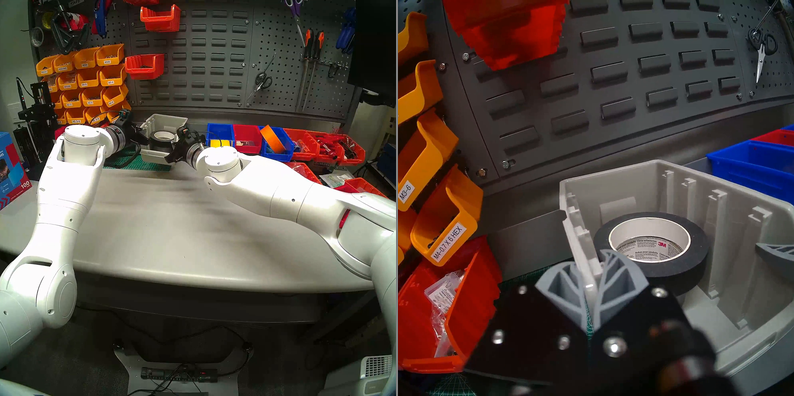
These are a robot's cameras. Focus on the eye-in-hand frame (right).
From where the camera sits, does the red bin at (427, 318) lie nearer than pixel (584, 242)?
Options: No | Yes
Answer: No
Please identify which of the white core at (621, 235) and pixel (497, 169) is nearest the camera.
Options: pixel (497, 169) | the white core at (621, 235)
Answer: the white core at (621, 235)
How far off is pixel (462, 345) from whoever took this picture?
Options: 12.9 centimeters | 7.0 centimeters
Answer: 12.9 centimeters
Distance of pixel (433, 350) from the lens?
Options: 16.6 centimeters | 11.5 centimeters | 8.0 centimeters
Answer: 16.6 centimeters
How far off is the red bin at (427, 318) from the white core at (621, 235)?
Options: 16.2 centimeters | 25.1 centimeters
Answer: 25.1 centimeters
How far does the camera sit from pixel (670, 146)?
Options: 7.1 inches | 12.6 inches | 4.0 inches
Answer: 12.6 inches
